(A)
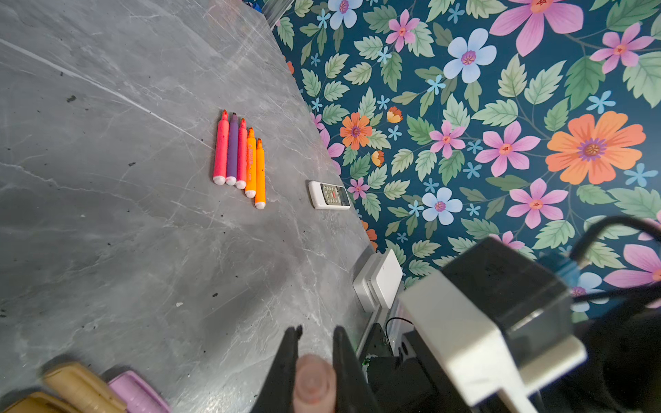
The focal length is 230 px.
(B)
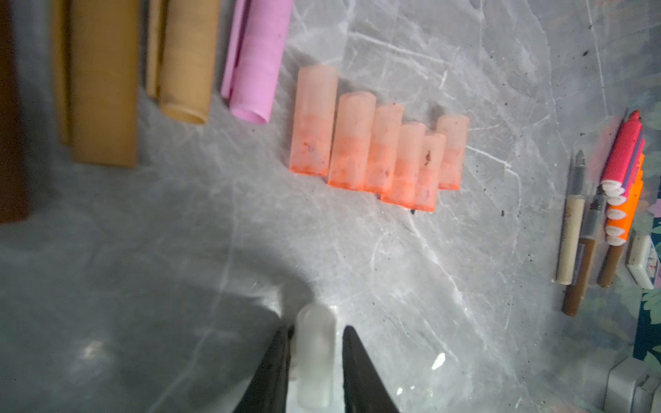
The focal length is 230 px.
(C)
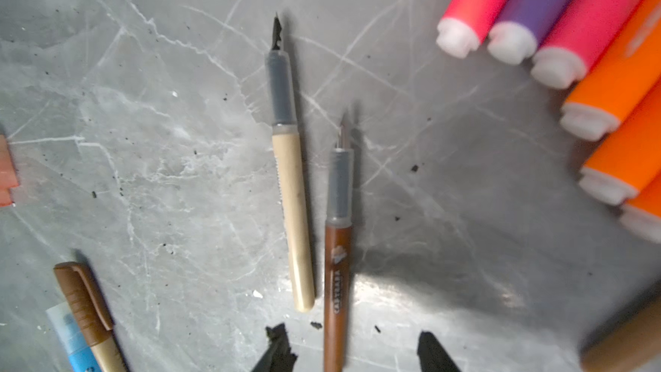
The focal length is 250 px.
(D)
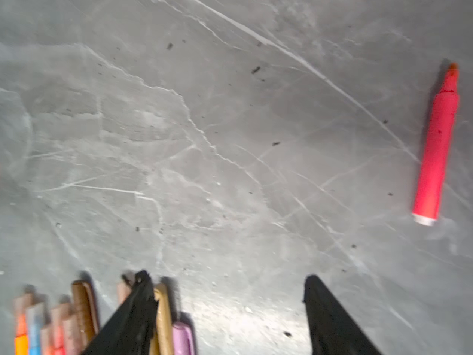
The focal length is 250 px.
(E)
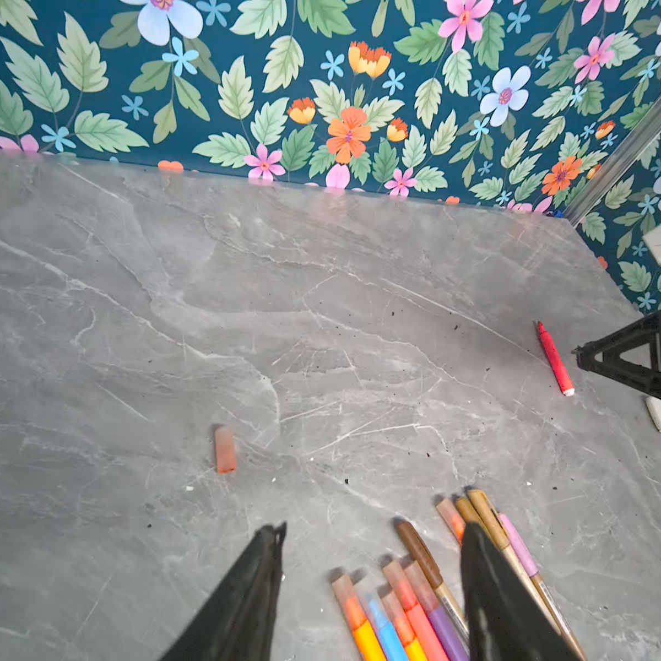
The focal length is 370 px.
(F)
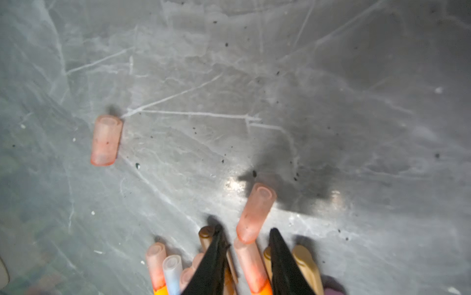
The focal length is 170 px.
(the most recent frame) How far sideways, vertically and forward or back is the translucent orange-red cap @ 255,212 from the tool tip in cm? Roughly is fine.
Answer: Right: 1 cm, up: 1 cm, forward: 1 cm
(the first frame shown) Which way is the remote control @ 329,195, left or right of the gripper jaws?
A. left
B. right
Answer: B.
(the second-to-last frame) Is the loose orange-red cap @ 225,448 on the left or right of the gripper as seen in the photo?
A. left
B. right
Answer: A.
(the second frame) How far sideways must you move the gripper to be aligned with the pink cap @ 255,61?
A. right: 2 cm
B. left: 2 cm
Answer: B.
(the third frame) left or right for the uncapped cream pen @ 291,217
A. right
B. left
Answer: B.
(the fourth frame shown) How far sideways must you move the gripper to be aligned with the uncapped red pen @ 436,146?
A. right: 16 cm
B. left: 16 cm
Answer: A.
